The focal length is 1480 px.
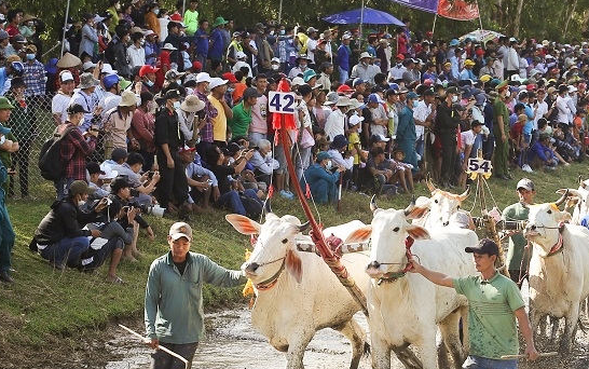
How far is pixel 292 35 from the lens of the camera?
3094 centimetres

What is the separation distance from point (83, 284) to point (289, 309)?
5746mm

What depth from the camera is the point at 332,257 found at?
1287 cm

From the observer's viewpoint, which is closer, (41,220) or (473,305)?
(473,305)

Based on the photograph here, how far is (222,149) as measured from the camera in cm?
2252

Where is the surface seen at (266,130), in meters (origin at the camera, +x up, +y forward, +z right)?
(0.86, 23.63, -0.43)

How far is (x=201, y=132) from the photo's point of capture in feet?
73.4

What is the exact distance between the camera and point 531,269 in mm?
16492

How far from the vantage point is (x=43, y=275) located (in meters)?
18.0

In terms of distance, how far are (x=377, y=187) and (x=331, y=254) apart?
13608mm

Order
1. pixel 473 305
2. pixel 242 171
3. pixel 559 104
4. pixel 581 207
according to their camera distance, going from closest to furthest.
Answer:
1. pixel 473 305
2. pixel 581 207
3. pixel 242 171
4. pixel 559 104

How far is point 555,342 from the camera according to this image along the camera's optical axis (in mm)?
16911

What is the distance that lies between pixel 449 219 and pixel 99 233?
16.4ft

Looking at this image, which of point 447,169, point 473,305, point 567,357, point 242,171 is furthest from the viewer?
point 447,169

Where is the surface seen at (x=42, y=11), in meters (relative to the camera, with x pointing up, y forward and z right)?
(3.21, 28.36, -4.67)

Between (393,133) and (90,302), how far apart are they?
10638 millimetres

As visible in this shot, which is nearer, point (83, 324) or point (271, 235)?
point (271, 235)

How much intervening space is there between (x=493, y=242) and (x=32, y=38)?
536 inches

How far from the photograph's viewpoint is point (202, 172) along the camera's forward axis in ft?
72.4

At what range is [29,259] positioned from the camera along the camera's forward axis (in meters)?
18.4

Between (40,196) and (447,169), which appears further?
(447,169)

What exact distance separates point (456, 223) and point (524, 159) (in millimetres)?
18458

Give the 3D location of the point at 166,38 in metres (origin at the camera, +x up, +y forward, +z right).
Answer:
(2.51, 26.00, -2.18)
